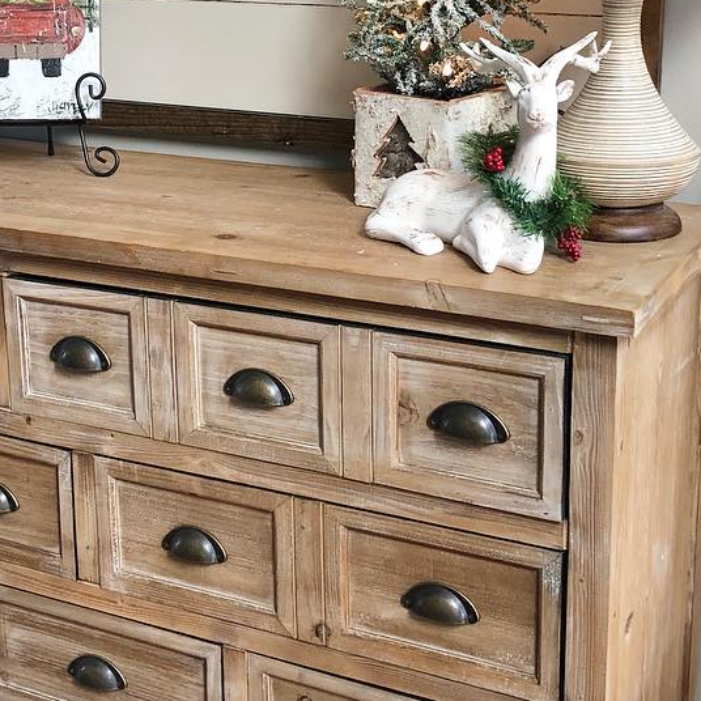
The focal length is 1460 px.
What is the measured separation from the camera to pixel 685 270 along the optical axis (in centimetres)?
150

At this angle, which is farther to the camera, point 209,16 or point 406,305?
point 209,16

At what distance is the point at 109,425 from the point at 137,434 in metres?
0.04

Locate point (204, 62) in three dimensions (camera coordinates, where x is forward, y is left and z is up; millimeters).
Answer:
(1992, 201, 399)

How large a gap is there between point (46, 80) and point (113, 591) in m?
0.68

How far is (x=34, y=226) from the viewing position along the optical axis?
1631mm

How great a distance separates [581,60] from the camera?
1471 mm

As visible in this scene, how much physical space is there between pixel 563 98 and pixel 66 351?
63cm

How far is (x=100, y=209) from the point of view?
67.5 inches

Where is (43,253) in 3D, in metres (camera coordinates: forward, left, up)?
(1.62, 0.35, 0.11)

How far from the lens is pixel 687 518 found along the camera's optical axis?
5.75ft

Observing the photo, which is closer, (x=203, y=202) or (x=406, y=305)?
(x=406, y=305)

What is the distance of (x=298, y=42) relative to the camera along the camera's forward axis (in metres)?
1.92

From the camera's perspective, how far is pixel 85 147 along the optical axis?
2000 mm

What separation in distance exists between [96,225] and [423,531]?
50 centimetres

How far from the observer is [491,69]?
165 cm

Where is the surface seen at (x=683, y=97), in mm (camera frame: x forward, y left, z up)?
(1745, -391, 299)

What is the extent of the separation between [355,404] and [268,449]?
0.12 meters

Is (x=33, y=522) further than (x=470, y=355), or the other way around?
(x=33, y=522)

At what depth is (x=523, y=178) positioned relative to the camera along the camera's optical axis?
58.2 inches

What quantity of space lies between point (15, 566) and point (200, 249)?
1.75ft
